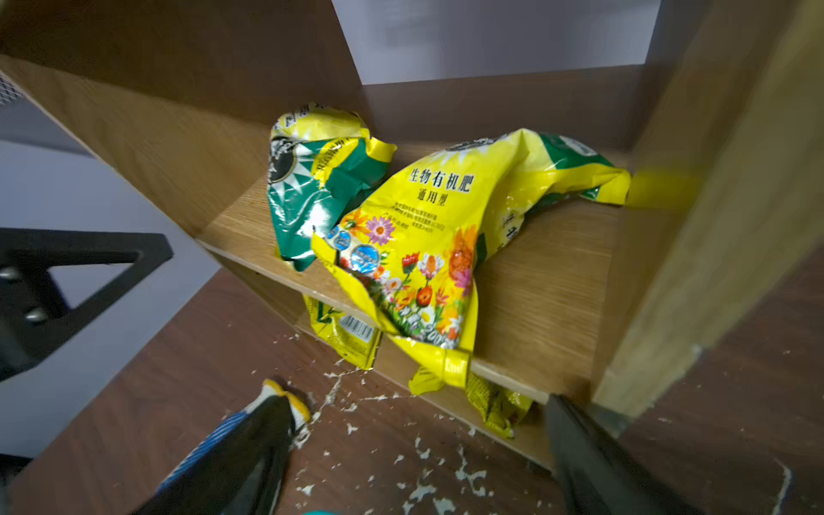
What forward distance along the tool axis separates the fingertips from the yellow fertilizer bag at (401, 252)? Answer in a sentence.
Looking down the gripper's axis, the fingertips are behind the yellow fertilizer bag at (401, 252) by 2.1 in.
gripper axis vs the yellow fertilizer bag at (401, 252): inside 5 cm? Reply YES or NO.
YES
